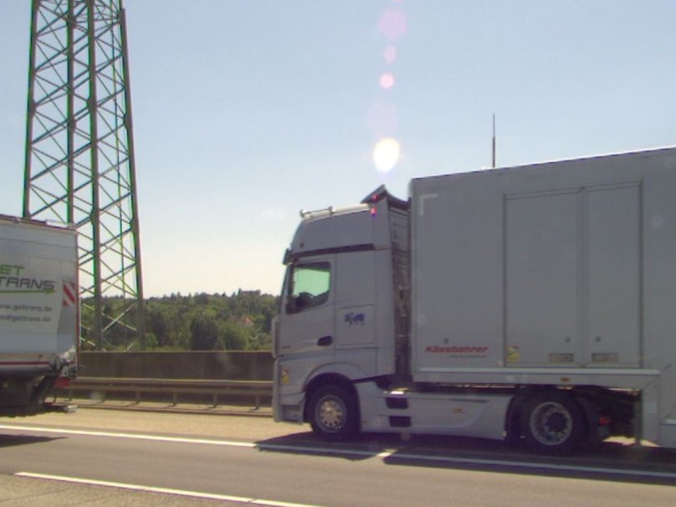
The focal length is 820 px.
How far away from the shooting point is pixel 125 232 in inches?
2484

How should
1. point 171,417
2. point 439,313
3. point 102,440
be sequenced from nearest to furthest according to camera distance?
point 439,313 < point 102,440 < point 171,417

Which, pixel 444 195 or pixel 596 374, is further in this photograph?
pixel 444 195

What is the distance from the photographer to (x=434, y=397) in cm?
1240

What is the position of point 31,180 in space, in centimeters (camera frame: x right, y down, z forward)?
(-2165, -486, 5919)

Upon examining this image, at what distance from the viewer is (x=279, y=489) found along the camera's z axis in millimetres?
8645

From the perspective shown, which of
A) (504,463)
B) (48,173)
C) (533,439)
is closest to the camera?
(504,463)

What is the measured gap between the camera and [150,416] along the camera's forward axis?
1900 centimetres

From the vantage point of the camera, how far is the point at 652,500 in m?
7.96

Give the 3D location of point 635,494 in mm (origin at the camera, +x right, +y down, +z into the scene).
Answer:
(3086, 2392, 8258)

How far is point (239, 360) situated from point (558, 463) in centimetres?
1138

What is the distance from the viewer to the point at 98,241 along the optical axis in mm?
57306

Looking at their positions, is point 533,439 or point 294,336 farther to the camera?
point 294,336

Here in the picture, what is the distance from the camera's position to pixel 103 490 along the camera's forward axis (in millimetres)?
8722

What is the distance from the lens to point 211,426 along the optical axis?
16331 mm

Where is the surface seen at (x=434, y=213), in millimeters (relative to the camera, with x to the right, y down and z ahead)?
(1479, -570, 12680)

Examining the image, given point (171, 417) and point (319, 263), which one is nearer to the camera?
point (319, 263)

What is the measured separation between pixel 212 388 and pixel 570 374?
34.7 feet

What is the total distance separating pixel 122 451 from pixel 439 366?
4.97 metres

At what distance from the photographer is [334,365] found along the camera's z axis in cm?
1339

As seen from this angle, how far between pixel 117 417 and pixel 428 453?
9.43 meters

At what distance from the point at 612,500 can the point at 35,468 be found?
7089mm

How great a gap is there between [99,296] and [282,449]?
47.1 meters
